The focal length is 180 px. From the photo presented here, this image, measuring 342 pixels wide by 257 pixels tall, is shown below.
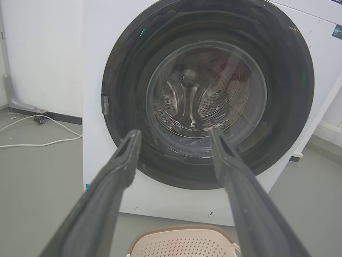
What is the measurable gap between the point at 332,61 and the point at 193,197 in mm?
541

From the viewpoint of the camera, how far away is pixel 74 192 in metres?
0.71

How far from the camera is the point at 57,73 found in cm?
97.5

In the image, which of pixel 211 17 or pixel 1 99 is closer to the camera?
pixel 211 17

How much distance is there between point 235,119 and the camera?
1.644ft

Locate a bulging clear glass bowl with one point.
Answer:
(206, 98)

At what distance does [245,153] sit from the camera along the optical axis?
476 mm

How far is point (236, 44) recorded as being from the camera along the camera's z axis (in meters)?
0.36

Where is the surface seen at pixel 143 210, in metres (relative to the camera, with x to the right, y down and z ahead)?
(-0.097, 0.286, 0.628)

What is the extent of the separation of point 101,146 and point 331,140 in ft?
6.56

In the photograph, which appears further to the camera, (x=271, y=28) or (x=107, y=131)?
(x=107, y=131)

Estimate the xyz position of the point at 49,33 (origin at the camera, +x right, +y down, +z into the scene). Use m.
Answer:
(-0.613, -0.483, 0.875)

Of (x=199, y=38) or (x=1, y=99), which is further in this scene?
(x=1, y=99)

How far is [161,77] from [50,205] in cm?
61.4

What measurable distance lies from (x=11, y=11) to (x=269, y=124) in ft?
4.09

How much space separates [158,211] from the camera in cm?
63.1

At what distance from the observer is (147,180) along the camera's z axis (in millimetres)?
557

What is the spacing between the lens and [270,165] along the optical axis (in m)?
0.47
